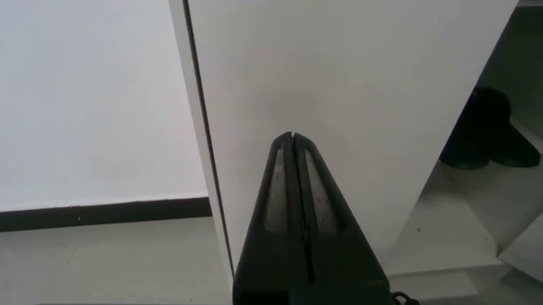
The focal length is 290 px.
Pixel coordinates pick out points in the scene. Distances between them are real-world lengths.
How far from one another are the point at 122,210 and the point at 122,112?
25.3 centimetres

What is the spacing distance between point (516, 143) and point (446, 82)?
22.7 centimetres

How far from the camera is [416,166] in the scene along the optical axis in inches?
11.37

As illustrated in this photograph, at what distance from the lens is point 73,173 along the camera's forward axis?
1.893 feet

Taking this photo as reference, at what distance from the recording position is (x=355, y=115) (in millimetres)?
236

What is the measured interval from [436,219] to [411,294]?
0.481ft

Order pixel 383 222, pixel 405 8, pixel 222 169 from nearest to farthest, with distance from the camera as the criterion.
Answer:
pixel 405 8, pixel 222 169, pixel 383 222

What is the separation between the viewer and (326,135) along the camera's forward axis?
0.244 meters

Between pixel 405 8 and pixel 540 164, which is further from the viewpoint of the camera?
pixel 540 164

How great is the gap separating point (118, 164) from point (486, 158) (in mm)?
604

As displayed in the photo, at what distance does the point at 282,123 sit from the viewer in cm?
22.3

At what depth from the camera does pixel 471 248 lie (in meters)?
0.490

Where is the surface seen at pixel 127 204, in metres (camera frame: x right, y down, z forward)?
(-0.316, 0.115, 0.636)

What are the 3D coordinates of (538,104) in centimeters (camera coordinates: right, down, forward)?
(37.4, -6.7, 41.5)

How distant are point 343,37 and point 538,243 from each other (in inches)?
17.56

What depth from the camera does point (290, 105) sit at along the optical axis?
0.709 feet

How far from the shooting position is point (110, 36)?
424mm

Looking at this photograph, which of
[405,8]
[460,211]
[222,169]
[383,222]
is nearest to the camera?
[405,8]

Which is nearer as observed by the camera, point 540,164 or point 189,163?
point 540,164

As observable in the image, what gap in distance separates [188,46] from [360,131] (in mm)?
151

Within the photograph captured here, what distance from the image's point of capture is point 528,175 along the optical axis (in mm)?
430

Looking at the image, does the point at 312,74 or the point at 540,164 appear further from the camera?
the point at 540,164

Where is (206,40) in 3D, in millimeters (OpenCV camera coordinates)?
(-40, -68, 179)
